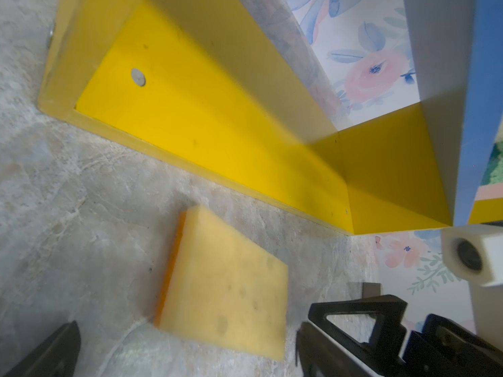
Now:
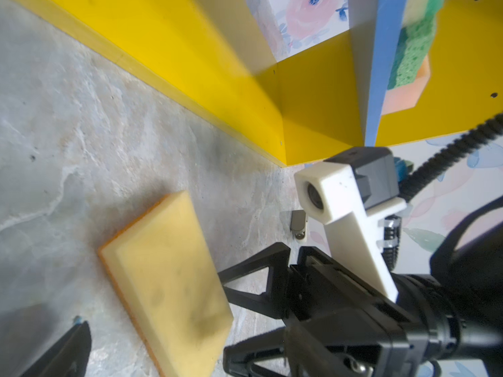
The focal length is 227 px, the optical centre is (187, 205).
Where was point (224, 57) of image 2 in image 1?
[289, 145]
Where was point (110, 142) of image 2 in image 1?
hidden
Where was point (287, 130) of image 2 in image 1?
[353, 198]
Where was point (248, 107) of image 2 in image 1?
[312, 185]
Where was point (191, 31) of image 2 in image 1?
[263, 135]
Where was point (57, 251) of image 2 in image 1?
[160, 347]
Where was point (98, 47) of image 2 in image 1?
[196, 170]
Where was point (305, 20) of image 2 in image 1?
[367, 86]
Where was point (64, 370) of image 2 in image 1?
on the gripper
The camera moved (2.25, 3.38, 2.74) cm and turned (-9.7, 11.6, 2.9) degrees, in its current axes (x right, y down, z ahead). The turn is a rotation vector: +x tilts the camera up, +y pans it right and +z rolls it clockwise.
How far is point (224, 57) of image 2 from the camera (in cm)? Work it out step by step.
Same point in image 1: (289, 145)
Lens distortion: small, but non-square pixels can throw off triangulation
Depth by eye ≈ 24.8 cm
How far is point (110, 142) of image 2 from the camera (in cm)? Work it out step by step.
Same point in image 1: hidden, so can't triangulate
Depth by eye ≈ 13.4 cm
